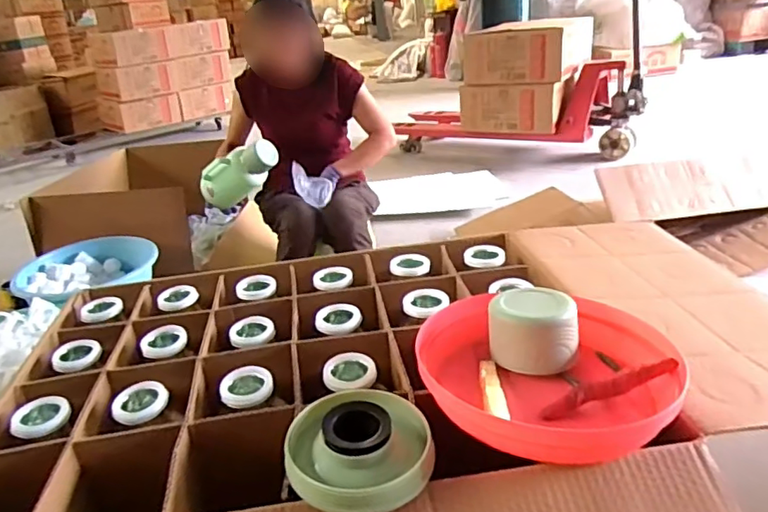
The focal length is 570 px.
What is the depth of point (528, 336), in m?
0.526
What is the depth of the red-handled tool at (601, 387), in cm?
50.1
